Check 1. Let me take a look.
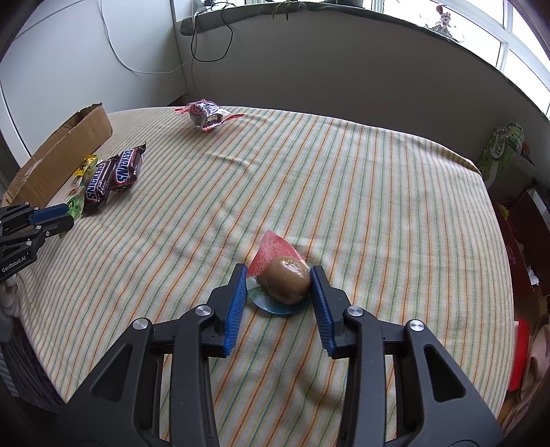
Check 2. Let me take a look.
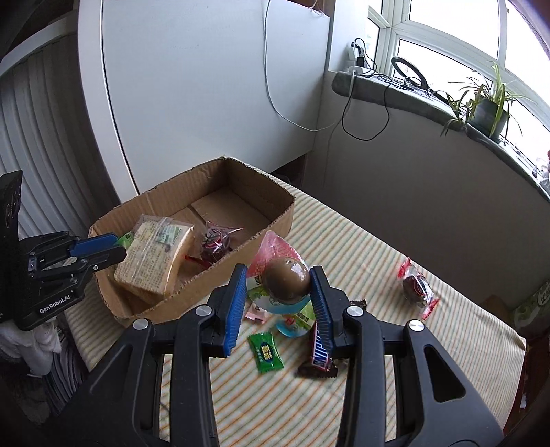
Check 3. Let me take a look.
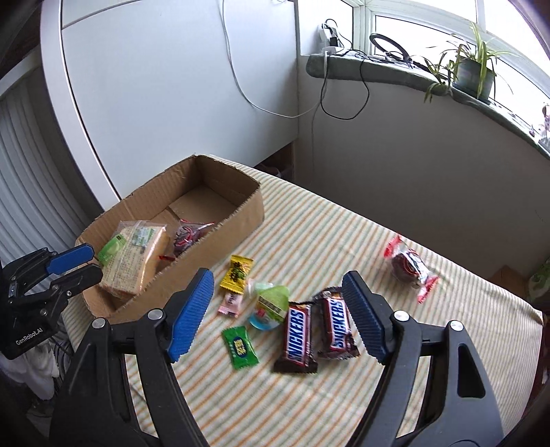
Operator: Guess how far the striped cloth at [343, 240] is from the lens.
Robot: 27.0cm
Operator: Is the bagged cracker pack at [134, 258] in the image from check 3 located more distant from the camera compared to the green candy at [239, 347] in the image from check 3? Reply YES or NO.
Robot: YES
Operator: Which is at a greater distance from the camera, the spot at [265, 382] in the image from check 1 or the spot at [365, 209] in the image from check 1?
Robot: the spot at [365, 209] in the image from check 1
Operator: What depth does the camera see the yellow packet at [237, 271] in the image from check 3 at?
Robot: 23.8cm
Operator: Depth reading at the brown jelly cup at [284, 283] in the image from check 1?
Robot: 10.7cm
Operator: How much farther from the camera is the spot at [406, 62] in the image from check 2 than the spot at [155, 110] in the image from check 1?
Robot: 41.6cm
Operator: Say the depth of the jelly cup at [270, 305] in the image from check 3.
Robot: 19.7cm
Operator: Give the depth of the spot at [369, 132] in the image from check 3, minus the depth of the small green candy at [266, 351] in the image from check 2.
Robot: 36.5cm
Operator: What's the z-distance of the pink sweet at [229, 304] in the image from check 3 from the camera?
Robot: 21.6cm
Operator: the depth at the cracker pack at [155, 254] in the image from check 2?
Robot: 21.7cm
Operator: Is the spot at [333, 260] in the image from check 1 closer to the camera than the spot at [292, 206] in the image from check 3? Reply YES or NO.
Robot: YES
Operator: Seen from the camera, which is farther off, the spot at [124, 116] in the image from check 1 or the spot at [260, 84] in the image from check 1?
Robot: the spot at [260, 84] in the image from check 1
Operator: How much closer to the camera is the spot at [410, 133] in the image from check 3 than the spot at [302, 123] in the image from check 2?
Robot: 17.0cm
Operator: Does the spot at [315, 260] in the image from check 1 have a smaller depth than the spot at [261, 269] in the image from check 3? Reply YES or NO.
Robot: YES
